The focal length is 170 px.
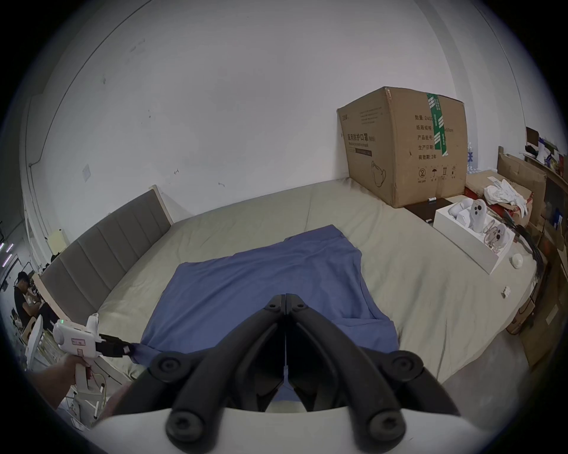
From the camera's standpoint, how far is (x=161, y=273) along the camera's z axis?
60.6cm

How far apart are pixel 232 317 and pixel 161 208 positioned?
1.26 meters

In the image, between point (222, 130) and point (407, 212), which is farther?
point (222, 130)

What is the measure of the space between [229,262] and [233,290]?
0.15 m

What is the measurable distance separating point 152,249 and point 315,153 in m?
1.29

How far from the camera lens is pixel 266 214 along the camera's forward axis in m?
0.86

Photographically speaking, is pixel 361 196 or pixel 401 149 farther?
pixel 361 196

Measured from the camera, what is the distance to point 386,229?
0.51m

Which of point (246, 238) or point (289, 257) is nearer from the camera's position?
point (289, 257)

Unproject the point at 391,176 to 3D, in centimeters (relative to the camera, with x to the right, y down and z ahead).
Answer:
(44.7, -21.1, 58.9)

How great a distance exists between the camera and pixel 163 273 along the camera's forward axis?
0.60m

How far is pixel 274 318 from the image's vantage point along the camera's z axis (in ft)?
0.26

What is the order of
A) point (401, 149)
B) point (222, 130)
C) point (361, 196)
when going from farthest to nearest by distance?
point (222, 130), point (361, 196), point (401, 149)

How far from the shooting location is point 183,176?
1119 mm

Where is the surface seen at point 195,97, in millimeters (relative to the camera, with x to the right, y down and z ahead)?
(-625, -918, 843)

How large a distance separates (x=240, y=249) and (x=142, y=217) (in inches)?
36.59

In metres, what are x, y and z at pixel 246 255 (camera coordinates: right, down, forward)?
(-0.130, 0.100, 0.575)

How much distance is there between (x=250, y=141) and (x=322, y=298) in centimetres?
105.4

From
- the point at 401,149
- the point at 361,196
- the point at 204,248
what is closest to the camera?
the point at 401,149

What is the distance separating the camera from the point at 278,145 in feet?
3.44

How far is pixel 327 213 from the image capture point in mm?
713

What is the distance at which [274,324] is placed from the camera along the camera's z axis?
0.251ft

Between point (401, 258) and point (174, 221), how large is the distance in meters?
1.59
